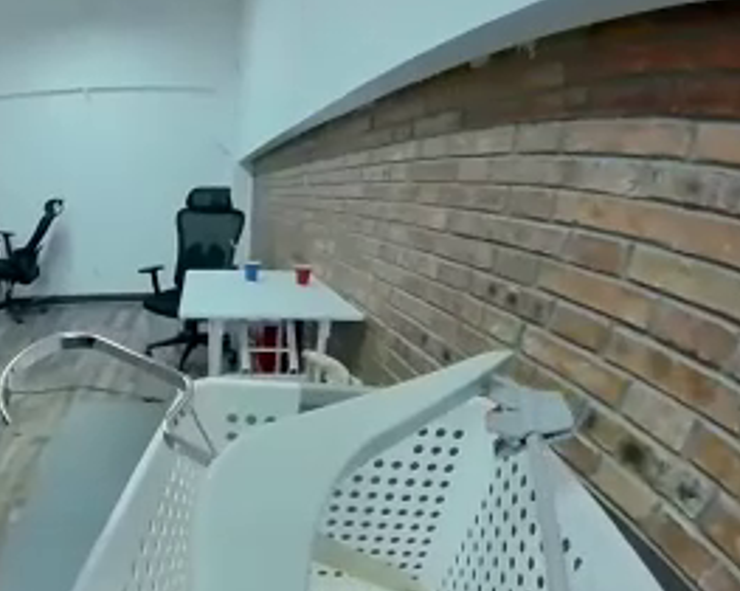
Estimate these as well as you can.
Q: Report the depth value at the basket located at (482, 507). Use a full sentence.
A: As far as I can tell, the basket located at (482, 507) is 0.327 m from the camera.
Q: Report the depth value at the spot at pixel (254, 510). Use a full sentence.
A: As far as I can tell, the spot at pixel (254, 510) is 0.103 m from the camera.
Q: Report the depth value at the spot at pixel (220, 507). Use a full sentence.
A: As far as I can tell, the spot at pixel (220, 507) is 0.100 m from the camera.
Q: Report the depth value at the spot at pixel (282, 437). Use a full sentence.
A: As far as I can tell, the spot at pixel (282, 437) is 0.127 m from the camera.
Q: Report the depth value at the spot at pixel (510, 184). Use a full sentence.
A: As far as I can tell, the spot at pixel (510, 184) is 0.866 m from the camera.
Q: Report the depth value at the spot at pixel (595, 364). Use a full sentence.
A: As far as I can tell, the spot at pixel (595, 364) is 0.652 m from the camera.
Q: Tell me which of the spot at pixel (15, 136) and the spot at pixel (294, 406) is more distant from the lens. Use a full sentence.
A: Of the spot at pixel (15, 136) and the spot at pixel (294, 406), the one sitting further away is the spot at pixel (15, 136).
